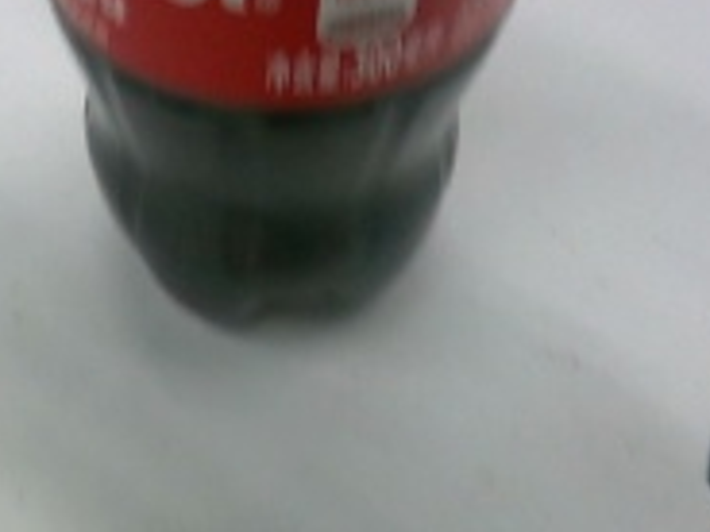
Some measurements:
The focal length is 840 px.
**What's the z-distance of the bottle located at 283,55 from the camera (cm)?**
9.0 centimeters

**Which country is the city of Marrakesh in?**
Marrakesh is in Morocco.

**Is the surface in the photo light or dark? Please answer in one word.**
Light

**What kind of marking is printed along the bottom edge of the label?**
There is a blurry line of pale characters that includes the number 300.

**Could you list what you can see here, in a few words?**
A bottle on a whitish surface

